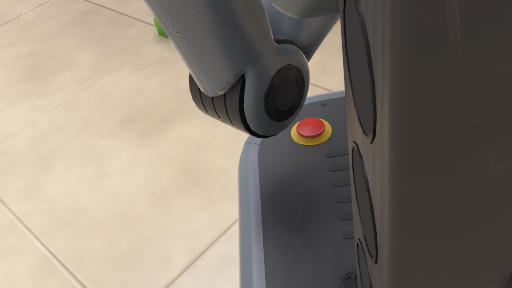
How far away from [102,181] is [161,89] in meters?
0.291

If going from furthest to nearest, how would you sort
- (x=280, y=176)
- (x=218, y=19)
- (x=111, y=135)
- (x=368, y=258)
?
(x=111, y=135), (x=280, y=176), (x=218, y=19), (x=368, y=258)

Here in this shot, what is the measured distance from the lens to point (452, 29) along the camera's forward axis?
131 millimetres

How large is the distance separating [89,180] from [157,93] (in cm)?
27.8

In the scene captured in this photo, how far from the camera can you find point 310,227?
1.550ft

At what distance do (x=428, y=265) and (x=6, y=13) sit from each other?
1768mm

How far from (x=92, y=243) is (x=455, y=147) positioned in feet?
2.548

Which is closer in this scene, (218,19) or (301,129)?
(218,19)

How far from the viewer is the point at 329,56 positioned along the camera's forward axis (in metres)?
1.123

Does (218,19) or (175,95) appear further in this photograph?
(175,95)

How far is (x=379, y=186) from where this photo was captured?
0.199m

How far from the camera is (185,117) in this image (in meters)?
1.049

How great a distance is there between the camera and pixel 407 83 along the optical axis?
143 millimetres

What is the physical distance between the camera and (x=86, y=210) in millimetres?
896

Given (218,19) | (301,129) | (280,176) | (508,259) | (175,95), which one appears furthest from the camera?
(175,95)

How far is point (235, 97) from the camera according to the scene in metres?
0.413

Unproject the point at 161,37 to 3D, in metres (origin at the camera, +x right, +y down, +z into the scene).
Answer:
(-0.257, -0.289, 1.330)

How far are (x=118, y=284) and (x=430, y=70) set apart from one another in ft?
2.364

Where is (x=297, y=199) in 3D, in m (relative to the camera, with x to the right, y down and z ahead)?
(0.042, 0.057, 0.501)

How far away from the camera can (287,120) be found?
0.454m

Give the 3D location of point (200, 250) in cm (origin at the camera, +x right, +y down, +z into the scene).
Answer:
(-8.9, 17.1, 78.5)

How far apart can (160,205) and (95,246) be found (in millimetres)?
128

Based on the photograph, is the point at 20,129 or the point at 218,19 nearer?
the point at 218,19
